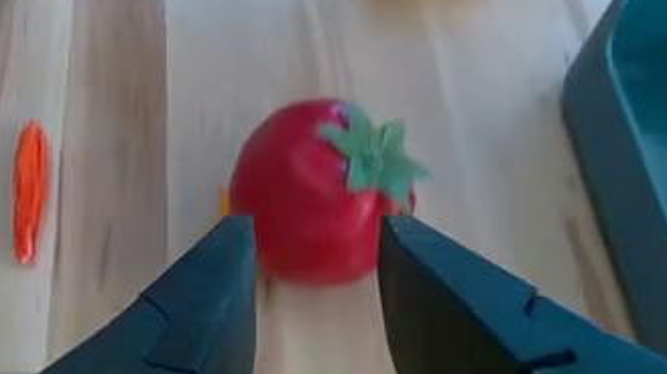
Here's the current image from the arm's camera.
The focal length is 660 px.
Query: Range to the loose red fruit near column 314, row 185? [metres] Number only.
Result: 0.221
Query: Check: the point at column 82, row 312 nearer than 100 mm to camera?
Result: No.
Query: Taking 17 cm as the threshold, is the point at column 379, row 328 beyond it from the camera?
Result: Yes.
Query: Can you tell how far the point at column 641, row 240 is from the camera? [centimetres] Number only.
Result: 28.6
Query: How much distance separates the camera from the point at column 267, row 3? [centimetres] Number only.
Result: 32.4
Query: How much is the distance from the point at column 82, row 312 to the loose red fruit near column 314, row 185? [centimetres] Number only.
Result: 10.1
